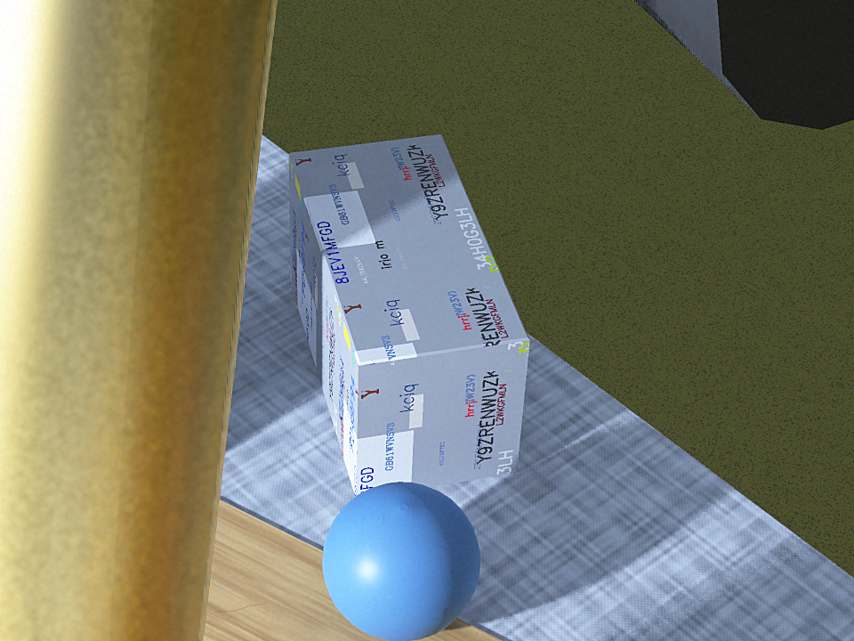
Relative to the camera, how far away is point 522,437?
77.0 centimetres

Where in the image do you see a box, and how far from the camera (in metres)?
(406, 314), 0.712 metres

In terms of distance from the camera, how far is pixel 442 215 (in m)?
0.76

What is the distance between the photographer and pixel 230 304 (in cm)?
36.6

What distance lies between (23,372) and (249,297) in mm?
473

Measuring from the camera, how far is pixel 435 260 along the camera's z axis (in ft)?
2.42

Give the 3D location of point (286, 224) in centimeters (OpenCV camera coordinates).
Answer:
(-6.4, -4.4, 86.5)

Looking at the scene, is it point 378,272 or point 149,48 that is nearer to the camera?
point 149,48

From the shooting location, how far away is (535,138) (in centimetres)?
204.4

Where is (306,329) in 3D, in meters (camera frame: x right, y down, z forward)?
(-0.051, 0.004, 0.806)

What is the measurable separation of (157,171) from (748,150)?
1765mm

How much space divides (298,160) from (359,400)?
0.410 feet

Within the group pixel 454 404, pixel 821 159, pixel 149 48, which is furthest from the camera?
pixel 821 159

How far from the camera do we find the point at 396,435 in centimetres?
72.2

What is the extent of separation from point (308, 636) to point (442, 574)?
6.5 cm

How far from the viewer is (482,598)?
0.71 metres

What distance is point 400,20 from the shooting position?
2.21 metres

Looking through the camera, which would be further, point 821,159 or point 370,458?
point 821,159
